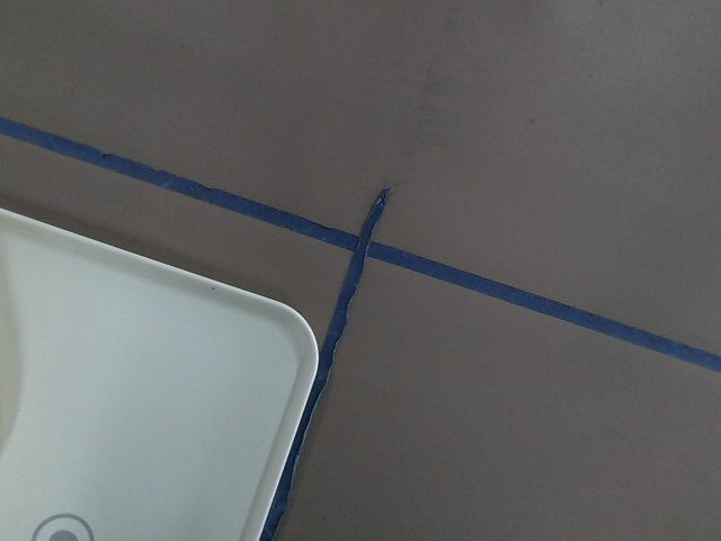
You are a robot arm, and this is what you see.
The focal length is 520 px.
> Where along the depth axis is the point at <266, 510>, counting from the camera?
31.0 cm.
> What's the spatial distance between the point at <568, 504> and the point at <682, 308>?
14.5 cm.
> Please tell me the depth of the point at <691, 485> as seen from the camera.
33.5 cm.
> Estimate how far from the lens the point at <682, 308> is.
33.9 cm.
